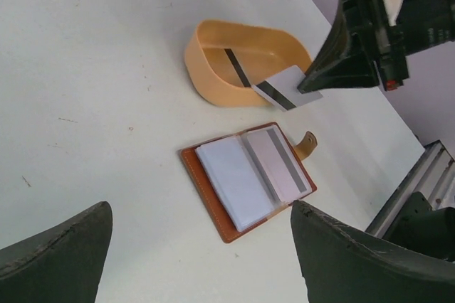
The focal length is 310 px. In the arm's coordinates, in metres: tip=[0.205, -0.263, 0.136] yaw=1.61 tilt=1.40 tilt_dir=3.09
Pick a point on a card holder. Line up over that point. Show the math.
Card holder: at (218, 213)
Spot straight below the gripper: (129, 260)
Gap right in the picture: about 0.082 m
Gap up in the picture: about 0.053 m
Picture right, in the arm's axes = (cos(yaw), sin(yaw)) = (cos(1.61), sin(1.61)) = (-0.039, 0.999)
Picture up, in the arm's axes = (-sin(yaw), cos(yaw)) = (-0.999, -0.039)
Move = gap right * picture right + gap up * picture up = 0.082 * (-0.039, 0.999) + 0.053 * (-0.999, -0.039) = (-0.056, 0.080) m
Target = tip + move = (0.205, -0.263) + (-0.056, 0.080) = (0.149, -0.183) m
Length of the move = sqrt((-0.056)^2 + 0.080^2) = 0.098 m
Lined up already (within 0.02 m)? 0.098 >= 0.02, so no
